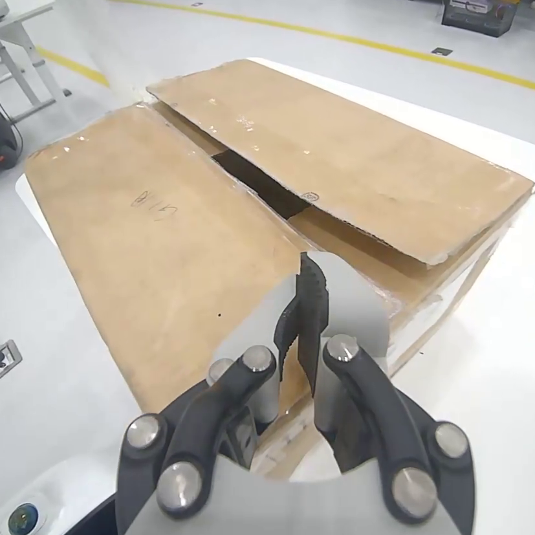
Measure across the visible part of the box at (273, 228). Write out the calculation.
Real size ≈ 23.8 cm
Opposite edges: (91, 314), (451, 145)
Size in the image = √((451 − 91)² + (314 − 145)²) = 398 px
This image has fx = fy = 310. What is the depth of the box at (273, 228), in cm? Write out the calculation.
Distance from the camera = focal length × real size / size in the image = 310 × 23.8 / 398 = 18.5 cm
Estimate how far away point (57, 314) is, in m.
1.084
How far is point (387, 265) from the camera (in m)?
0.167
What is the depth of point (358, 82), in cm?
181.0
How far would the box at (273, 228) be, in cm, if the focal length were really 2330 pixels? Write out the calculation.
Distance from the camera = focal length × real size / size in the image = 2330 × 23.8 / 398 = 139.3 cm
